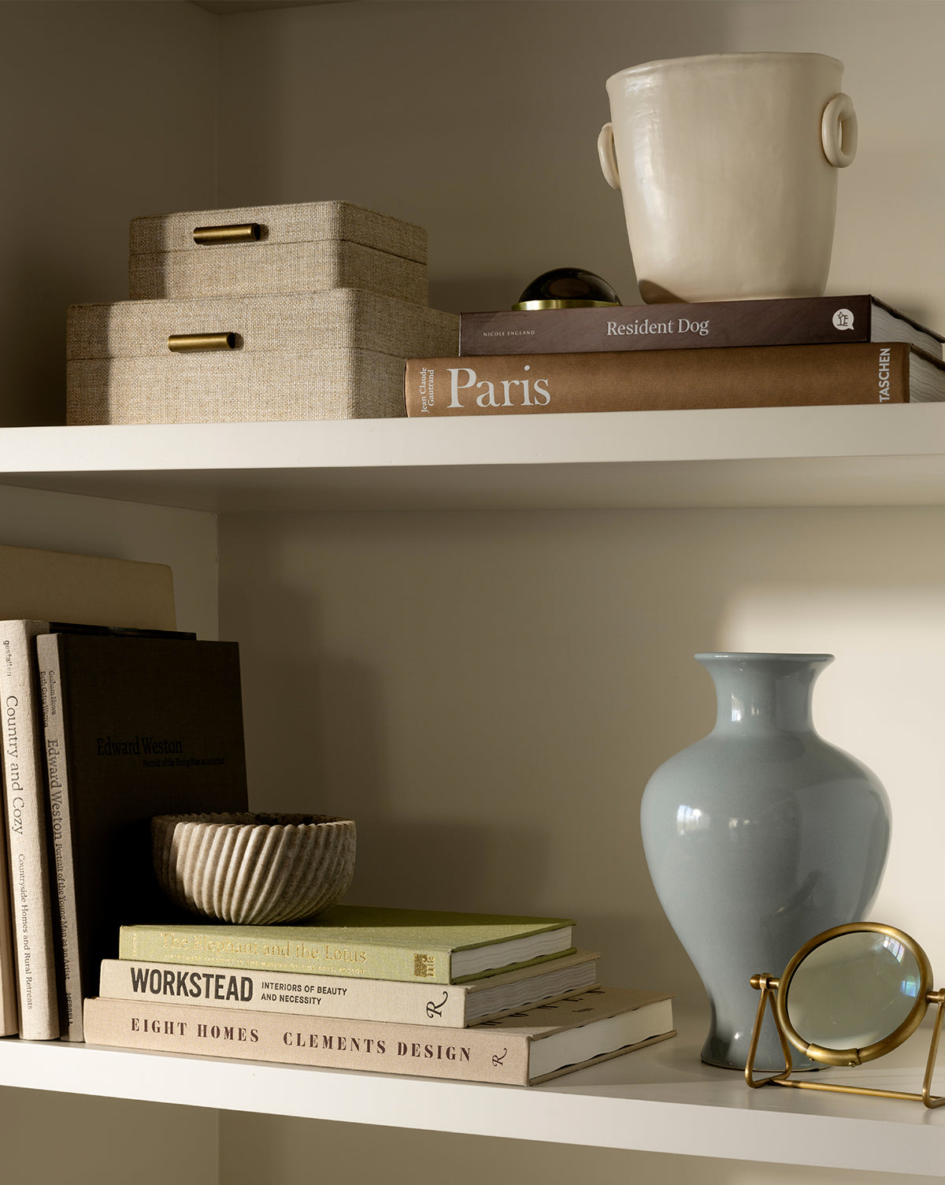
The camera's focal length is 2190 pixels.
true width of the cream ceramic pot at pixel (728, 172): 17cm
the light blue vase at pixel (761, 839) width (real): 17cm
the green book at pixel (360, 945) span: 31cm
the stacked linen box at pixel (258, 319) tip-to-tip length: 27cm
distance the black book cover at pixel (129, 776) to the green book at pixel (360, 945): 23cm
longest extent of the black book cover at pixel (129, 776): 30cm
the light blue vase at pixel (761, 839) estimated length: 28cm
